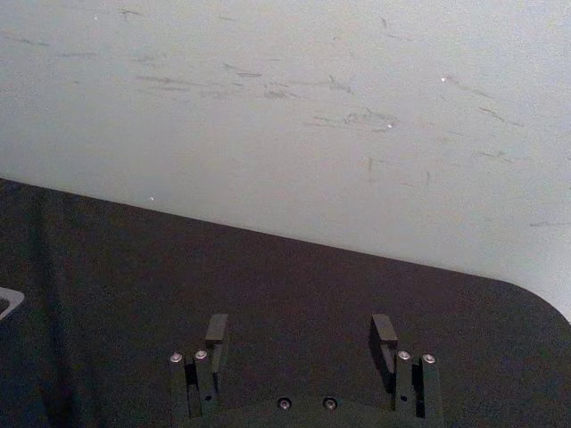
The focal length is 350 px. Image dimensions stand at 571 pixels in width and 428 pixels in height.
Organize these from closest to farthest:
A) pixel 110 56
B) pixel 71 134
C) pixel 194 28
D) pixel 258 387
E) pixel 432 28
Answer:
1. pixel 258 387
2. pixel 432 28
3. pixel 194 28
4. pixel 110 56
5. pixel 71 134

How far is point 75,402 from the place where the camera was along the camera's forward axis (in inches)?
9.34

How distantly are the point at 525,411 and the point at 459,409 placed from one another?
56 millimetres

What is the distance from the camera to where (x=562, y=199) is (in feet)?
1.189

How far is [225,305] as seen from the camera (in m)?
0.322

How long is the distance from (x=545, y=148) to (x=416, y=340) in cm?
22.6

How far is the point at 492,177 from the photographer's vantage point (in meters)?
0.363

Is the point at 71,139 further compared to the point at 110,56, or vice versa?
the point at 71,139

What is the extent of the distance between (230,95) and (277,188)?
114 mm

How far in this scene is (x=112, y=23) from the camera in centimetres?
35.1

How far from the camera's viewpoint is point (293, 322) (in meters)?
0.318

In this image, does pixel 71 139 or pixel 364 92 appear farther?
pixel 71 139

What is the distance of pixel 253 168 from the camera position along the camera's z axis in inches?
15.86

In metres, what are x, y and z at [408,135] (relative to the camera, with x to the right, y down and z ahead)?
(0.127, -0.081, 0.357)

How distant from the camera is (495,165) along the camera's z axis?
0.357 m

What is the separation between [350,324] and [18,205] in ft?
1.298

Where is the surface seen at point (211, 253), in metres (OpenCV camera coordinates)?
(-0.079, 0.043, 0.382)

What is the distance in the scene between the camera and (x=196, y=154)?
40.6 cm

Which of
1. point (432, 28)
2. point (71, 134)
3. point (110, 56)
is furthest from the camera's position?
point (71, 134)

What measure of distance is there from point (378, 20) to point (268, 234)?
0.252m

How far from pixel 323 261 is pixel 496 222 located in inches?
7.72

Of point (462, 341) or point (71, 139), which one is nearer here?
point (462, 341)

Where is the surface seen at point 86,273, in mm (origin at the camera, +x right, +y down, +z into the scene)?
(-187, 56, 333)
